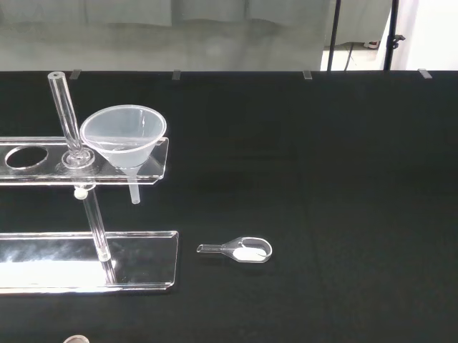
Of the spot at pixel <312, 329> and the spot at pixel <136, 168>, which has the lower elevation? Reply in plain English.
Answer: It's the spot at pixel <312, 329>.
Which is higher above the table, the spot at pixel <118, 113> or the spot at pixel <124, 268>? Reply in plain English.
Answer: The spot at pixel <118, 113> is higher.
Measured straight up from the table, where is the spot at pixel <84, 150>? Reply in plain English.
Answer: It's 188 millimeters up.
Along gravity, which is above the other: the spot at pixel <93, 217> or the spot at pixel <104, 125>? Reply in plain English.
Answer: It's the spot at pixel <104, 125>.
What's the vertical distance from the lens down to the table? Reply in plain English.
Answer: It's 492 millimeters up.
